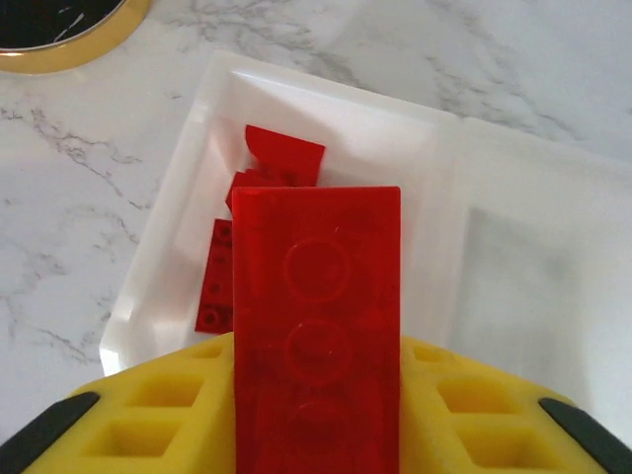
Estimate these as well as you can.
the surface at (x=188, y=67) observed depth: 10 inches
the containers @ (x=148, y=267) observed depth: 6 inches
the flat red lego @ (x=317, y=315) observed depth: 3 inches
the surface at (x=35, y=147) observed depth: 10 inches
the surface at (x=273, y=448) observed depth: 3 inches
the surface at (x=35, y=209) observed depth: 9 inches
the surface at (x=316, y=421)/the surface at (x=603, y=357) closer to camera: the surface at (x=316, y=421)
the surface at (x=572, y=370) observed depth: 9 inches
